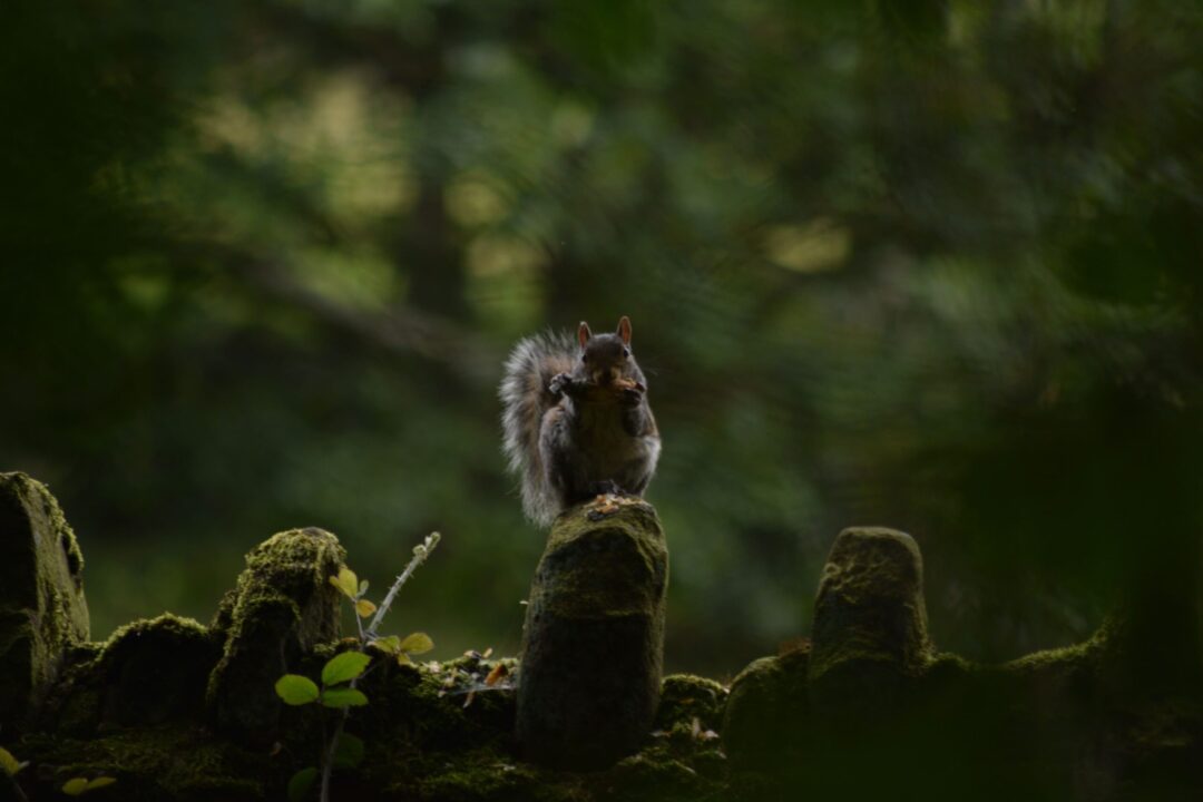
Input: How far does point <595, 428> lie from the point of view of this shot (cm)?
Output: ~255.9 centimeters
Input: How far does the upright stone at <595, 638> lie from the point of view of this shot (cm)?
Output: ~199.1 centimeters
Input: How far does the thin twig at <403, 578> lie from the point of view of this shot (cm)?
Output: ~212.2 centimeters
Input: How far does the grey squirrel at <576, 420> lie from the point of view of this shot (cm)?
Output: ~256.4 centimeters
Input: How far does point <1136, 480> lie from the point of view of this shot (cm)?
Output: ~116.4 centimeters
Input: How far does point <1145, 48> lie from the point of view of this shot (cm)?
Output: ~123.5 centimeters
